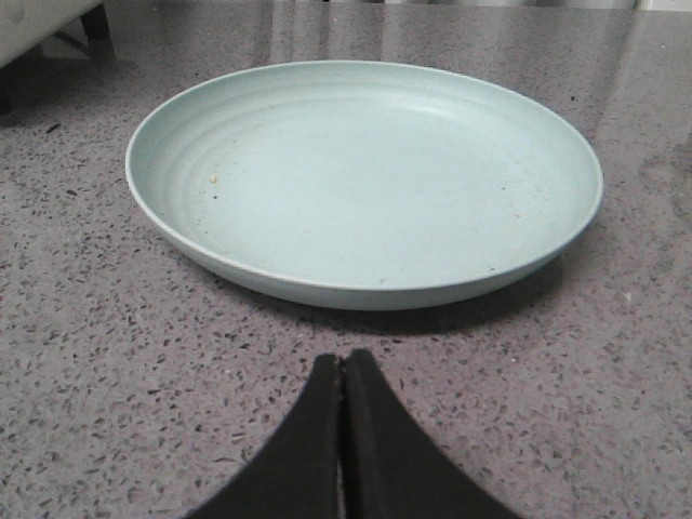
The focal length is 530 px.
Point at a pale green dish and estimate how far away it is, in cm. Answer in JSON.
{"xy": [340, 184], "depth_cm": 25.7}
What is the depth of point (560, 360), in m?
0.179
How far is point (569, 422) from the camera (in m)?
0.160
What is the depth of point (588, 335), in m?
0.188
